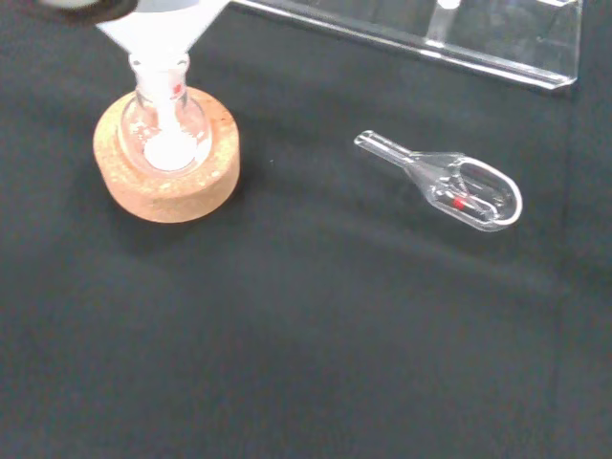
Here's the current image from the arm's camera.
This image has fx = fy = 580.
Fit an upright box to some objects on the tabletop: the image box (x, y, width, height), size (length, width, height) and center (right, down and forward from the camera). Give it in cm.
clear glass scoop: [355, 131, 168, 100]; [10.8, 3.1, 2.5]; [7.9, -3.4, 35.7] cm

